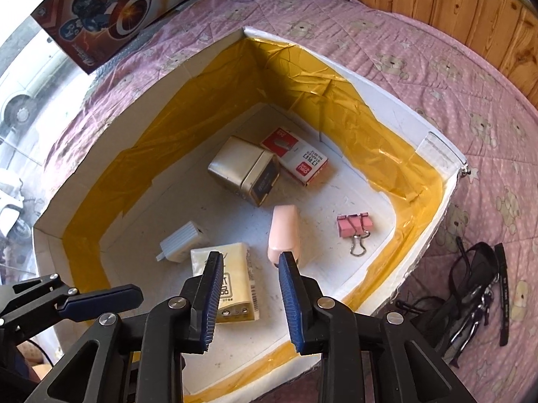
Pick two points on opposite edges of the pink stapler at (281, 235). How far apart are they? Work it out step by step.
True size ≈ 2.5 cm
Endpoints: (269, 235), (299, 235)
Apparent size = 299 - 269 = 30 px
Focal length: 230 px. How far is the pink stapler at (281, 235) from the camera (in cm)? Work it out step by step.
Distance = focal length · true size / apparent size = 230 · 2.5 / 30 = 19.2 cm
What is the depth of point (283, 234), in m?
0.186
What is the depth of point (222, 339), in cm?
20.5
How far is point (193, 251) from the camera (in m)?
0.219
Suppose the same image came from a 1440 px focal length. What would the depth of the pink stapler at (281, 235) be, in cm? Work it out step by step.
Distance = focal length · true size / apparent size = 1440 · 2.5 / 30 = 120.0 cm
